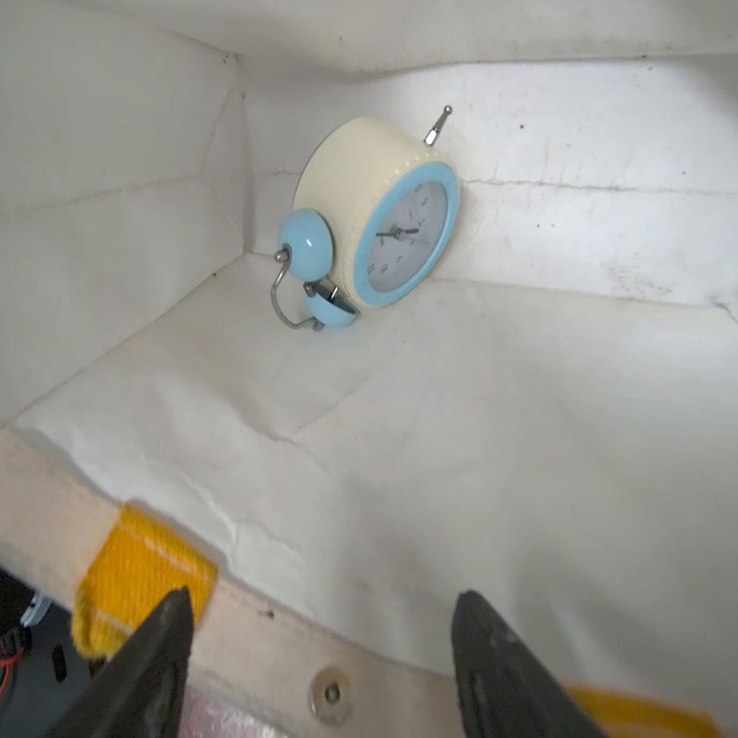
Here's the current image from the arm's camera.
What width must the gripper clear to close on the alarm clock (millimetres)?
94 mm
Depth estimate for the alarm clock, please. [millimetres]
192 mm
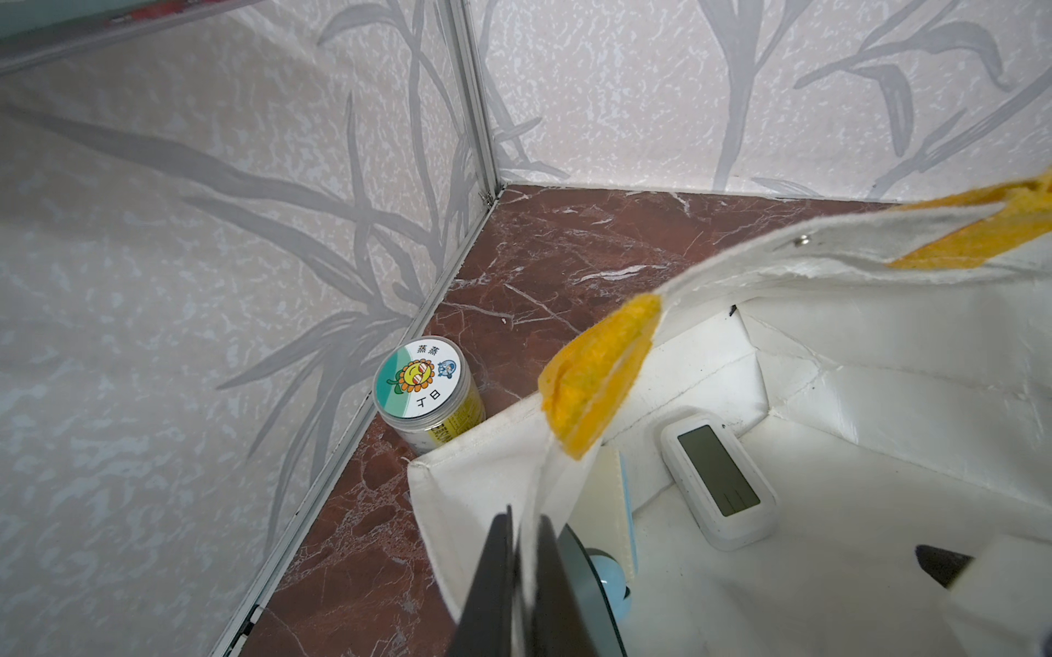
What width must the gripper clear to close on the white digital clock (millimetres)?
58 mm
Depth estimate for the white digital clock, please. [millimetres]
266 mm
